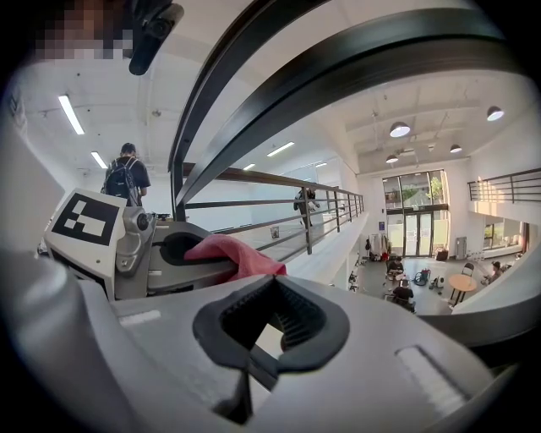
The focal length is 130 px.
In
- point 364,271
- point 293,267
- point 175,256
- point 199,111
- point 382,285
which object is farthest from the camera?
point 364,271

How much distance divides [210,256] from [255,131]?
13.5 cm

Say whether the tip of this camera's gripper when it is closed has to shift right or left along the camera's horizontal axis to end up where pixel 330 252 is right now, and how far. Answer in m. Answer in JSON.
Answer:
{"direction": "right", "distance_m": 0.692}

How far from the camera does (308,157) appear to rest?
15.300 feet

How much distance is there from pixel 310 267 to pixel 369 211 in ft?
20.391

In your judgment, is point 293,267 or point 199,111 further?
point 293,267

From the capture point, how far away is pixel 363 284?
3790mm

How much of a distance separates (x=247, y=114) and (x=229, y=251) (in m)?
0.131

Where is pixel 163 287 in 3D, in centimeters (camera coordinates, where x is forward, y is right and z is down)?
(8.4, -10.0, 6.7)

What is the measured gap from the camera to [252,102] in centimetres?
9.0

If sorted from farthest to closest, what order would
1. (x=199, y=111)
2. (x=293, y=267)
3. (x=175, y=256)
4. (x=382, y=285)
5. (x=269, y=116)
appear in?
(x=382, y=285) → (x=293, y=267) → (x=199, y=111) → (x=175, y=256) → (x=269, y=116)

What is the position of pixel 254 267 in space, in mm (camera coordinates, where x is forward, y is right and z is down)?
(125, -20, 56)

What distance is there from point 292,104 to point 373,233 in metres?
7.351

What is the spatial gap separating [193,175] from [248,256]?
202 millimetres

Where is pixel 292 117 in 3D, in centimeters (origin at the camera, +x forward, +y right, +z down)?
(9.2, 1.5, -8.1)

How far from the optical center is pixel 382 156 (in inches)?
180.03

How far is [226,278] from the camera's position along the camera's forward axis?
12.8 centimetres

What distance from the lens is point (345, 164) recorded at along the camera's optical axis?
13.406 feet

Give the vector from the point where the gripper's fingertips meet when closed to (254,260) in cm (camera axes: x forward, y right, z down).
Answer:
(2.4, -1.4, -0.4)

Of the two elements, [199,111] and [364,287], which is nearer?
[199,111]

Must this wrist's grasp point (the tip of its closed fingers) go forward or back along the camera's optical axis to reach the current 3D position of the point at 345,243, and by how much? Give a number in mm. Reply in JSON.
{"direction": "forward", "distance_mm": 1854}

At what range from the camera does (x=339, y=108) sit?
8.200ft

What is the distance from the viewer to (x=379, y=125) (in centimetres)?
282.7

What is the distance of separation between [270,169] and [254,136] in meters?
6.035

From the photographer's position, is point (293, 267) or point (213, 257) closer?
point (213, 257)

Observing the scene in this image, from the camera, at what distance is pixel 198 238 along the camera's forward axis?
140mm

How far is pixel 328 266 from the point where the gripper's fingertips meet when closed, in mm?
1361
